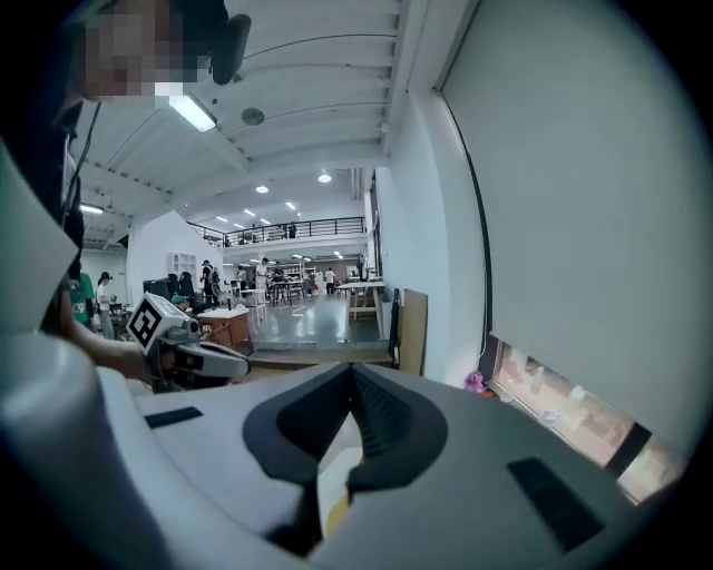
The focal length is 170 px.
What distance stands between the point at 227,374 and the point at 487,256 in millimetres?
1181

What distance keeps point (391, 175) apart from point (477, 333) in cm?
204.9

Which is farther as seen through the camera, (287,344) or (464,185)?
(287,344)

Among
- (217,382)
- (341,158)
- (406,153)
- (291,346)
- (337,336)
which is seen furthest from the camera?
(337,336)

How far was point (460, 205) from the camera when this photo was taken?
84.4 centimetres

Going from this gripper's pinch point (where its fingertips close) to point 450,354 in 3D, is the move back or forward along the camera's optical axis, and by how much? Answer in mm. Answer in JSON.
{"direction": "forward", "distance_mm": 772}

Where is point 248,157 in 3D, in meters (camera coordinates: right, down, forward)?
(-1.466, -1.716, 1.805)

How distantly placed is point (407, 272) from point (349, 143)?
6.120 ft

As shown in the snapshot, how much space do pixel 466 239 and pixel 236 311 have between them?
2.631m

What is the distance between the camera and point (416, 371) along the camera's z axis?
132.9cm

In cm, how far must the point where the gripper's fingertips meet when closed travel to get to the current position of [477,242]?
107.9

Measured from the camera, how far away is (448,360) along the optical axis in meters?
0.881

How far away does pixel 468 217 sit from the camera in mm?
845

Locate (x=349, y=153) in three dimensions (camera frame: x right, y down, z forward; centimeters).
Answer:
(-6.6, -168.3, 190.9)

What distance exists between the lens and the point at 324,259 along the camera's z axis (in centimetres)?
452.6

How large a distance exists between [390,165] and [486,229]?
1.719 metres

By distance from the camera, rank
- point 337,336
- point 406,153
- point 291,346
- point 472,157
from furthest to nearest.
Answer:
point 337,336 → point 291,346 → point 406,153 → point 472,157

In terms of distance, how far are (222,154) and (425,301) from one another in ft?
8.716

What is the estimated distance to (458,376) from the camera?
88.3cm

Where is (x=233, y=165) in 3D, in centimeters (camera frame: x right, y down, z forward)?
(-156.2, -149.1, 164.0)

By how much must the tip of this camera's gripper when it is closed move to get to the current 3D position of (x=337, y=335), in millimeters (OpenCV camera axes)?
(-260, 800, 2408)

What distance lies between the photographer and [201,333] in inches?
65.30

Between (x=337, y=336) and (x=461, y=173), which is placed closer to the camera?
(x=461, y=173)

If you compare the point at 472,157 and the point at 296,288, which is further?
the point at 296,288

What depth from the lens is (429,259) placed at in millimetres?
1136

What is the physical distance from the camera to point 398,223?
1.939 m

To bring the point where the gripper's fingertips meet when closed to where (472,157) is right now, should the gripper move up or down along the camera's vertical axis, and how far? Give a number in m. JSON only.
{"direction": "up", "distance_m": 0.813}
